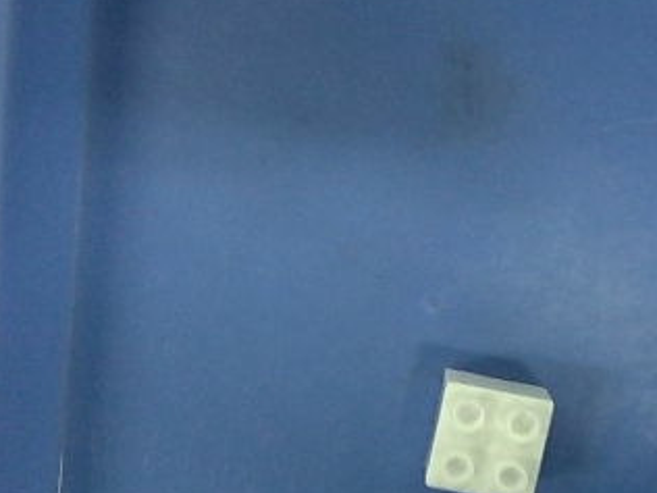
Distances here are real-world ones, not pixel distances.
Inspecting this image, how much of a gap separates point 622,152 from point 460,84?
0.053m

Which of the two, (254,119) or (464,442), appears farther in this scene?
(254,119)

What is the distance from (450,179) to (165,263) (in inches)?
3.57

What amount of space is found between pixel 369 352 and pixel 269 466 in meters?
0.048

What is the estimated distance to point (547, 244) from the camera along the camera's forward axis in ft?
0.945

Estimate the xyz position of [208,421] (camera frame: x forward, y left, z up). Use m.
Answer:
(0.307, 0.037, -0.055)

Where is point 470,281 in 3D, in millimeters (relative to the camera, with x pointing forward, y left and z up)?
(292, -43, -11)

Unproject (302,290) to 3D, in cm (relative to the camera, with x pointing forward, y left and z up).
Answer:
(29.9, 0.8, -1.3)

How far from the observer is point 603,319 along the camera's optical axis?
0.945ft

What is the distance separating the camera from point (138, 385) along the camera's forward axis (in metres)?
0.309

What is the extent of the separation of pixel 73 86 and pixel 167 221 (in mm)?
47

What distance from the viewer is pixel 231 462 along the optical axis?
12.11 inches

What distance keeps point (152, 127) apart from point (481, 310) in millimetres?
113

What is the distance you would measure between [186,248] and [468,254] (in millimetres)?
86

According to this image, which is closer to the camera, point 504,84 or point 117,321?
point 504,84

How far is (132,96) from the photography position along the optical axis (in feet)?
0.988

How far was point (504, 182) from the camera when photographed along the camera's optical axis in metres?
0.288

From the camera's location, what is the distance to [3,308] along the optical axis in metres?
0.280

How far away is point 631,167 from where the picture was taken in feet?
0.929

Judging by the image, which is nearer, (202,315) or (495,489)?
(495,489)

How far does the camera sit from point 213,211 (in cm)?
30.1
